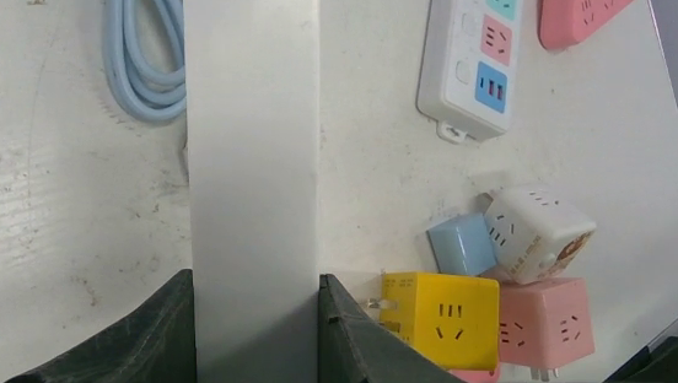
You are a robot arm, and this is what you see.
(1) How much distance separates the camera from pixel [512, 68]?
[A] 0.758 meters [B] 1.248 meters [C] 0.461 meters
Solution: C
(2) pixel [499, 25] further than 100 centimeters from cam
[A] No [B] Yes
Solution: A
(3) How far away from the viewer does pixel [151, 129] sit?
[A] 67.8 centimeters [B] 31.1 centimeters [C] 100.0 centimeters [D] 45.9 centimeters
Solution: B
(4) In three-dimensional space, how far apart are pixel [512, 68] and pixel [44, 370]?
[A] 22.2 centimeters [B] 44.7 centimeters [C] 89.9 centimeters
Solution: B
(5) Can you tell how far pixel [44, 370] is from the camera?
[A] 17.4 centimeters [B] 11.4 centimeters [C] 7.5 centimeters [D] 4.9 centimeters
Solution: C
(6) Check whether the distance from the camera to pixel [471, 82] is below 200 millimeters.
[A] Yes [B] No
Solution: B
